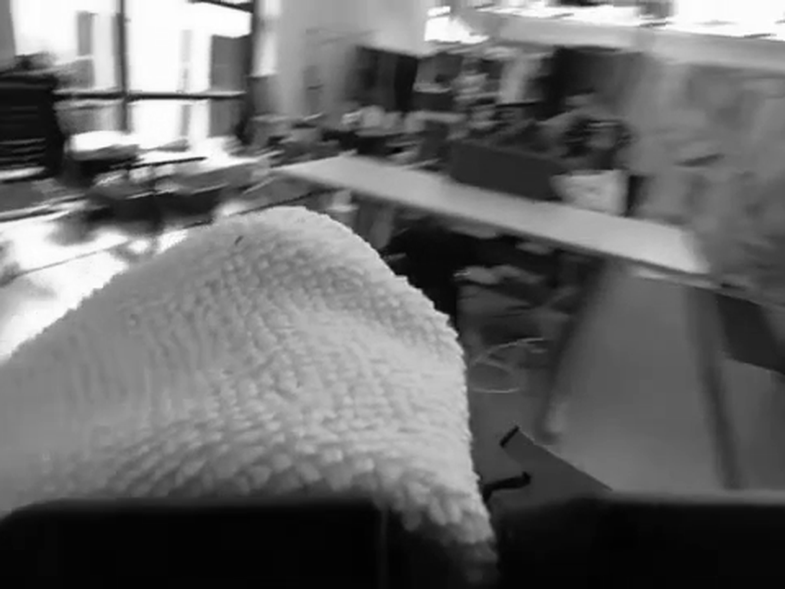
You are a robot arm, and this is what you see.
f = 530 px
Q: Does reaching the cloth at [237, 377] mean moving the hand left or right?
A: Left
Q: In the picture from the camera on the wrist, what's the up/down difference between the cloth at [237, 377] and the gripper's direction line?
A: Up by 1.9 centimeters
